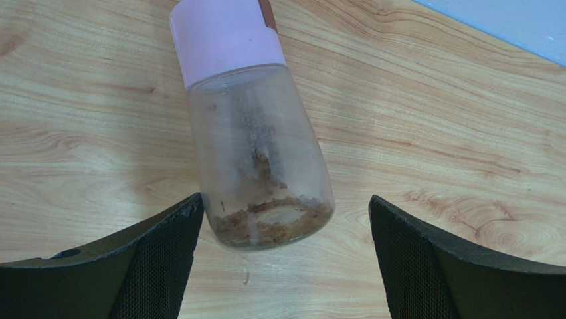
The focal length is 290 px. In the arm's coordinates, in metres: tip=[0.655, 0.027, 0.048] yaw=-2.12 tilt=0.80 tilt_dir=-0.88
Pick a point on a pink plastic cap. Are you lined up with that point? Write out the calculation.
Pink plastic cap: pixel (224, 39)
Where the gripper would land if lowered vertically: (269, 185)
Gap right in the image ≈ -0.032 m
Gap up in the image ≈ 0.072 m
Image right, in the arm's axes = (cos(yaw), sin(yaw)) = (cos(-2.12), sin(-2.12)) = (-0.522, -0.853)
Image up, in the arm's axes = (-sin(yaw), cos(yaw)) = (0.853, -0.522)
Move = gap right * image right + gap up * image up = -0.032 * (-0.522, -0.853) + 0.072 * (0.853, -0.522) = (0.078, -0.010) m
New position = tip + move = (0.655, 0.027) + (0.078, -0.010) = (0.733, 0.017) m
Distance to move = sqrt(0.078^2 + (-0.010)^2) = 0.079 m
Lined up (within 0.02 m)? 0.079 >= 0.02, so no
